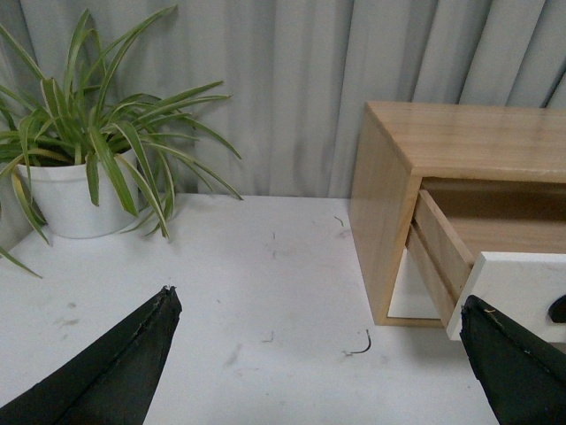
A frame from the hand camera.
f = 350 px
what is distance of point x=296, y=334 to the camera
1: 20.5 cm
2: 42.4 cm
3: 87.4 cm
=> 2
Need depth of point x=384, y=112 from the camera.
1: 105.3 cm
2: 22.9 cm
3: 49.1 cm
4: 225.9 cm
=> 3
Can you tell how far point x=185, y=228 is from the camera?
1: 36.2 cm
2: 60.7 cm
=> 2
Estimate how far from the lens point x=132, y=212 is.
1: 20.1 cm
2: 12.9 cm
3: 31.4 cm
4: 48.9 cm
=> 4
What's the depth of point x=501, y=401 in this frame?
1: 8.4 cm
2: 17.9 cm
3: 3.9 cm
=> 1
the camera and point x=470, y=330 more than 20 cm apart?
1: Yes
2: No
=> 2
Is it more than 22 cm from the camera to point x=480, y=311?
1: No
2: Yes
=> 1
